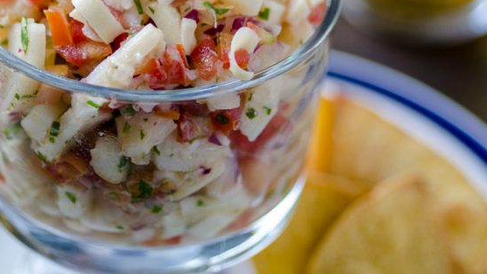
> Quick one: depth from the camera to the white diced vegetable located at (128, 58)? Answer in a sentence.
The white diced vegetable located at (128, 58) lies at roughly 28.6 cm from the camera.
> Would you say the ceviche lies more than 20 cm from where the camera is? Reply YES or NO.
YES
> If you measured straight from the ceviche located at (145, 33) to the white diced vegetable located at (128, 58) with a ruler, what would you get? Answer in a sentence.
The estimated distance from the white diced vegetable located at (128, 58) to the ceviche located at (145, 33) is 0.7 cm.
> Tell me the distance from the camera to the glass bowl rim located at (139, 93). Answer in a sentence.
The glass bowl rim located at (139, 93) has a depth from the camera of 28.1 cm.
